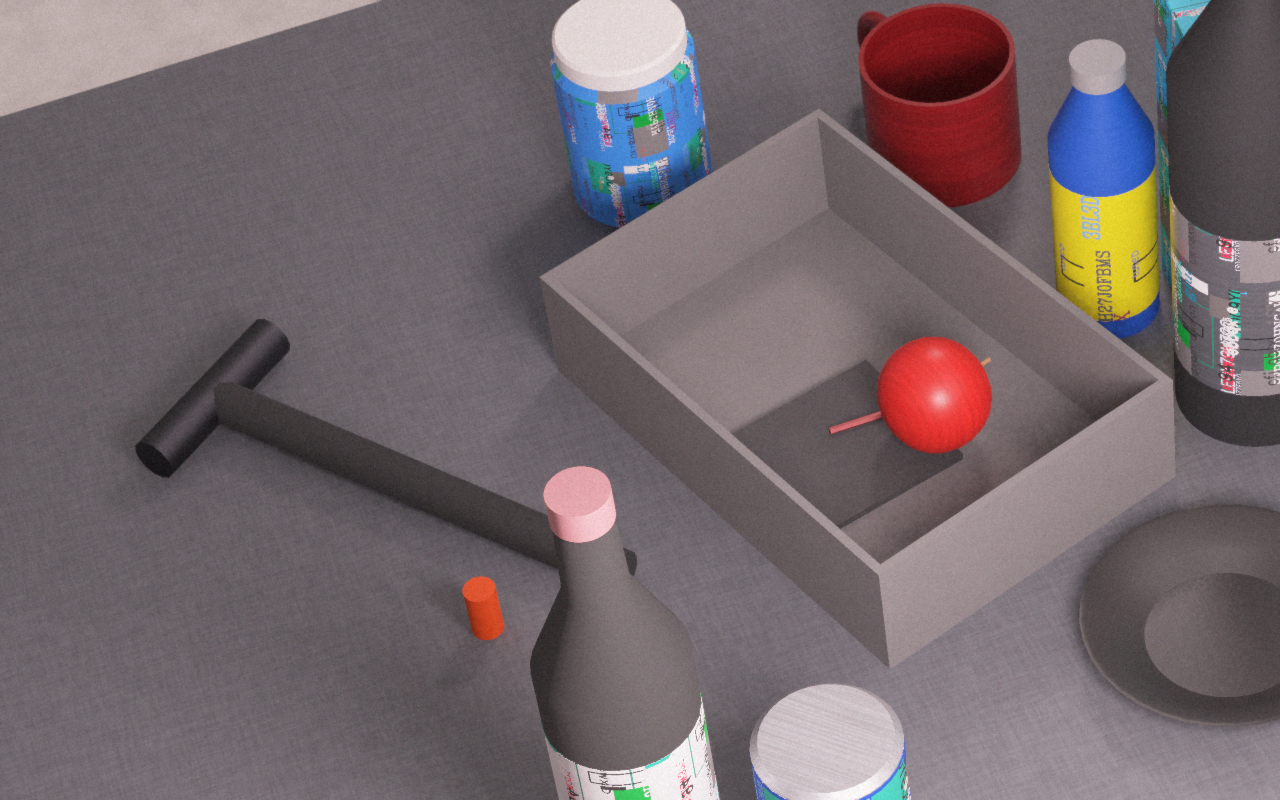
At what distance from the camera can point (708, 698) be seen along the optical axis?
1907 mm

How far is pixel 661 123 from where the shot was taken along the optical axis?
6.893 ft

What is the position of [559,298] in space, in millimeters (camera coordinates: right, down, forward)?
(-45, -56, 2027)

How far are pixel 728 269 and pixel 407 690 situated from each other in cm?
34.5

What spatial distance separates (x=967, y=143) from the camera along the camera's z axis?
2.11 meters

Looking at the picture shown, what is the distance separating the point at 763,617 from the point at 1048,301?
23.3 centimetres

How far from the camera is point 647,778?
169.6cm

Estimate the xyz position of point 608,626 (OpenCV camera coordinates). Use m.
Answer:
(-0.014, 0.102, 1.645)

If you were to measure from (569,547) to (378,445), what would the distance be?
1.424 feet

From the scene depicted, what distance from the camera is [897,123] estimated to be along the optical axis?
2.10 metres

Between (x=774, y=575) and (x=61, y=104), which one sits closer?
(x=774, y=575)

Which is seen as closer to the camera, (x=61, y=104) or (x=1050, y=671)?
(x=1050, y=671)

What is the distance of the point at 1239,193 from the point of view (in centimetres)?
184.9

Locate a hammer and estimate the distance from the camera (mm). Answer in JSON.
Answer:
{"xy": [332, 449], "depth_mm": 2035}

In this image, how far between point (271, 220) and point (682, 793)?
62.2 centimetres

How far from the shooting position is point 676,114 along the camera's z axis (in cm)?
210.5

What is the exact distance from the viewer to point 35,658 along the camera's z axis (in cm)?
198.5

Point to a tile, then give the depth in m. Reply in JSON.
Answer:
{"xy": [841, 458], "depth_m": 2.004}

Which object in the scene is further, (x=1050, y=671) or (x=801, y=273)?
(x=801, y=273)
